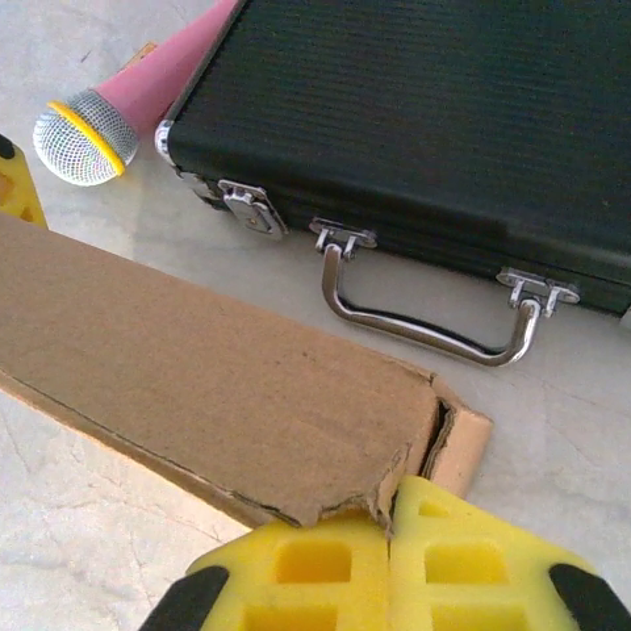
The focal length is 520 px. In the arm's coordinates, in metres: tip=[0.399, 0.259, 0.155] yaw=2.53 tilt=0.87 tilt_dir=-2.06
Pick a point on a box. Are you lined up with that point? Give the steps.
Box: pixel (270, 414)
Spot straight below the gripper: (436, 527)
Gap right in the image ~ -0.017 m
Gap up in the image ~ 0.016 m
Image right, in the arm's axes = (cos(yaw), sin(yaw)) = (cos(2.53), sin(2.53)) = (-0.819, 0.574)
Image up, in the arm's axes = (-sin(yaw), cos(yaw)) = (-0.574, -0.819)
Move = gap right * image right + gap up * image up = -0.017 * (-0.819, 0.574) + 0.016 * (-0.574, -0.819) = (0.005, -0.023) m
New position = tip + move = (0.399, 0.259) + (0.005, -0.023) = (0.404, 0.236) m
Distance to move = sqrt(0.005**2 + (-0.023)**2) = 0.024 m
Lined up (within 0.02 m)? 0.024 >= 0.02, so no
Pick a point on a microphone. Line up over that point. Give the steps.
Microphone: pixel (86, 137)
Spot straight below the gripper: (436, 527)
Gap right in the image ~ -0.185 m
Gap up in the image ~ 0.206 m
Image right, in the arm's axes = (cos(yaw), sin(yaw)) = (cos(2.53), sin(2.53)) = (-0.819, 0.574)
Image up, in the arm's axes = (-sin(yaw), cos(yaw)) = (-0.574, -0.819)
Move = gap right * image right + gap up * image up = -0.185 * (-0.819, 0.574) + 0.206 * (-0.574, -0.819) = (0.033, -0.275) m
New position = tip + move = (0.399, 0.259) + (0.033, -0.275) = (0.432, -0.016) m
Distance to move = sqrt(0.033**2 + (-0.275)**2) = 0.277 m
Lined up before moving (within 0.02 m)? 0.277 >= 0.02, so no
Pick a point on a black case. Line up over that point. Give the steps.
Black case: pixel (609, 147)
Spot straight below the gripper: (436, 527)
Gap right in the image ~ 0.079 m
Gap up in the image ~ 0.135 m
Image right, in the arm's axes = (cos(yaw), sin(yaw)) = (cos(2.53), sin(2.53)) = (-0.819, 0.574)
Image up, in the arm's axes = (-sin(yaw), cos(yaw)) = (-0.574, -0.819)
Move = gap right * image right + gap up * image up = 0.079 * (-0.819, 0.574) + 0.135 * (-0.574, -0.819) = (-0.142, -0.065) m
New position = tip + move = (0.399, 0.259) + (-0.142, -0.065) = (0.257, 0.194) m
Distance to move = sqrt((-0.142)**2 + (-0.065)**2) = 0.156 m
Lined up before moving (within 0.02 m)? 0.156 >= 0.02, so no
